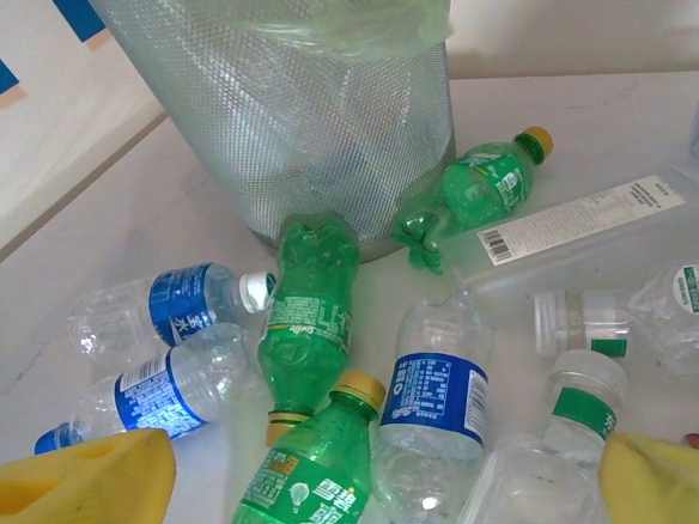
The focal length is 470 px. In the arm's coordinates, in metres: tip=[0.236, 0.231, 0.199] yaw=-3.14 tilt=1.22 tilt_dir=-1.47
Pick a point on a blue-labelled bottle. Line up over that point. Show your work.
Blue-labelled bottle: pixel (437, 413)
Going straight down, the gripper lands: below the picture
Offset right in the picture ≈ -0.005 m
Offset up in the picture ≈ 0.078 m
Picture right, in the arm's axes = (cos(yaw), sin(yaw)) = (cos(-3.14), sin(-3.14)) = (-1.000, -0.002)
Picture up, in the arm's axes = (-sin(yaw), cos(yaw)) = (0.002, -1.000)
Move = offset right × picture right + offset up × picture up = -0.005 × (-1.000, -0.002) + 0.078 × (0.002, -1.000) = (0.005, -0.078) m
New position = tip + move = (0.236, 0.231) + (0.005, -0.078) = (0.241, 0.153) m
Length of the move = √(0.005² + (-0.078)²) = 0.078 m
Lined up to begin with (within 0.02 m)? 0.078 ≥ 0.02, so no
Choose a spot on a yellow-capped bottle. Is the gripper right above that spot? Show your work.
Yellow-capped bottle: pixel (305, 485)
Going straight down, the gripper lands: below the picture
Offset right in the picture ≈ -0.072 m
Offset up in the picture ≈ 0.044 m
Picture right, in the arm's axes = (cos(yaw), sin(yaw)) = (cos(-3.14), sin(-3.14)) = (-1.000, -0.002)
Picture up, in the arm's axes = (-sin(yaw), cos(yaw)) = (0.002, -1.000)
Move = offset right × picture right + offset up × picture up = -0.072 × (-1.000, -0.002) + 0.044 × (0.002, -1.000) = (0.072, -0.044) m
New position = tip + move = (0.236, 0.231) + (0.072, -0.044) = (0.308, 0.187) m
Length of the move = √(0.072² + (-0.044)²) = 0.084 m
Lined up (within 0.02 m)? 0.084 ≥ 0.02, so no
